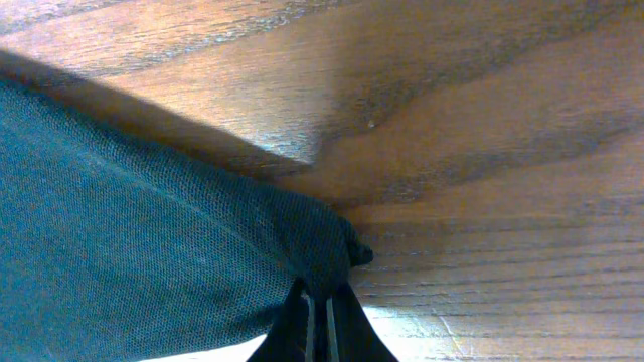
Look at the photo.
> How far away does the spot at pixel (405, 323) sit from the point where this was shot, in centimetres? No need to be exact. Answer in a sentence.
The spot at pixel (405, 323) has a depth from the camera of 10 centimetres.
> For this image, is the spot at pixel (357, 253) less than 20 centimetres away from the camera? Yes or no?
yes
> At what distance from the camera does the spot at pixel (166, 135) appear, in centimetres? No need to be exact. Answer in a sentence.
The spot at pixel (166, 135) is at a depth of 9 centimetres.
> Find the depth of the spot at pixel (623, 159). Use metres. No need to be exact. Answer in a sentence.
Looking through the camera, the spot at pixel (623, 159) is about 0.07 metres away.
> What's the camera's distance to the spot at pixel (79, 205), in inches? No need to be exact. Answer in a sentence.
The camera is separated from the spot at pixel (79, 205) by 4 inches.
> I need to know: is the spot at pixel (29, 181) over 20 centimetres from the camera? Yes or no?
no
